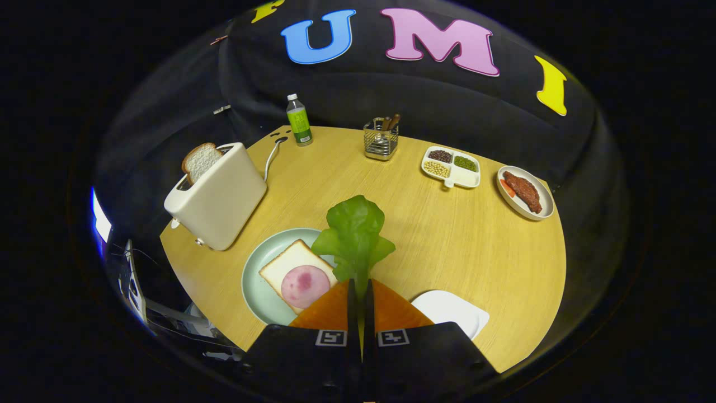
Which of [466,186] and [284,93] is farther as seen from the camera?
[284,93]

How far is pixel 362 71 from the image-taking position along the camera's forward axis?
454mm

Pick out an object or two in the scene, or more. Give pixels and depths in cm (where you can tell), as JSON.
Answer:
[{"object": "square white bread slice", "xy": [285, 266], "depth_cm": 25.3}, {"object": "pale green round plate", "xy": [257, 280], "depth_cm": 25.4}, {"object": "cream boxy toaster", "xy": [215, 196], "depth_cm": 26.4}, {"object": "wire-mesh utensil holder", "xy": [381, 140]}, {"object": "green-labelled clear bottle", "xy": [298, 121]}, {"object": "round wooden table", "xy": [447, 235], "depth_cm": 31.3}]

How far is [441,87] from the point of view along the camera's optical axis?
41.2 cm

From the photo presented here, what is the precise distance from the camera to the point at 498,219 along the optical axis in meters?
0.327

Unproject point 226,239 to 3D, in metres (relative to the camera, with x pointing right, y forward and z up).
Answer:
(-0.283, 0.298, -0.073)

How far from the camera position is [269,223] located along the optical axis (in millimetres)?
357

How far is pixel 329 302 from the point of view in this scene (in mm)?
104

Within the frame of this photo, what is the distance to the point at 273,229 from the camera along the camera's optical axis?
345 mm

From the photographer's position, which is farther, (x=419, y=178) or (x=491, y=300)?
(x=419, y=178)

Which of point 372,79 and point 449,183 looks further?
point 372,79

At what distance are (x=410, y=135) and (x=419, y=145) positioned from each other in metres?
0.091

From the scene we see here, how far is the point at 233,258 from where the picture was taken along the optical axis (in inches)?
11.68

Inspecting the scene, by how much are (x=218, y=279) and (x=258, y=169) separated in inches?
15.69

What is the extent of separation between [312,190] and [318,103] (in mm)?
504

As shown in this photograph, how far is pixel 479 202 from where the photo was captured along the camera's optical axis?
0.364 meters

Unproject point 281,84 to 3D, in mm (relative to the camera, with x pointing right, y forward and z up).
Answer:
(-370, 581, 650)

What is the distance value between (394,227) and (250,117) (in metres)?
1.048
